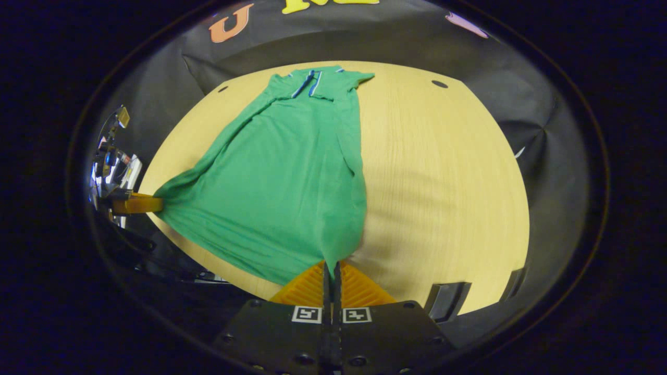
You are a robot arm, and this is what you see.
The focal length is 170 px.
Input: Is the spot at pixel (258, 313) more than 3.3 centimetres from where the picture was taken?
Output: Yes
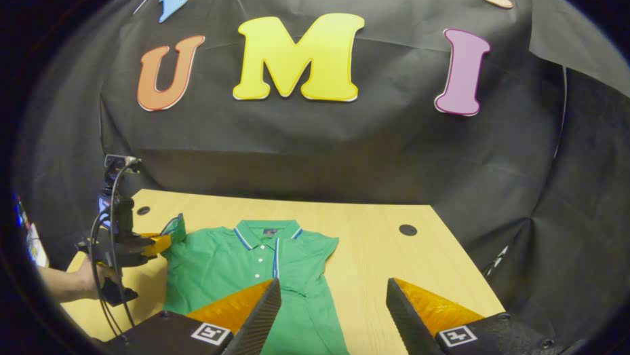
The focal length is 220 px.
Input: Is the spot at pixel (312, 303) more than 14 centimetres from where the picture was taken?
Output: Yes
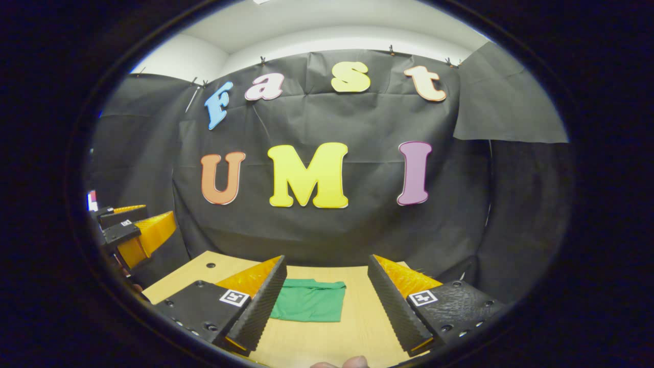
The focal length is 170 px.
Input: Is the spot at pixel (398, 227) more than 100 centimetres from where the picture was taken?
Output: No
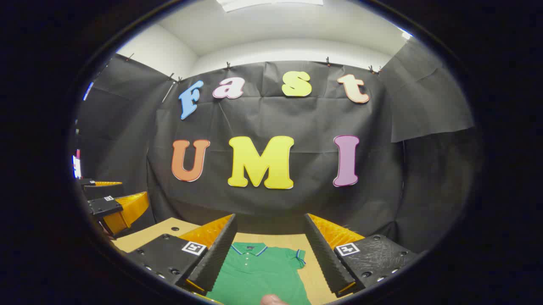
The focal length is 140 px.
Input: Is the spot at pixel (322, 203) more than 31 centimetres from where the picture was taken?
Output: Yes
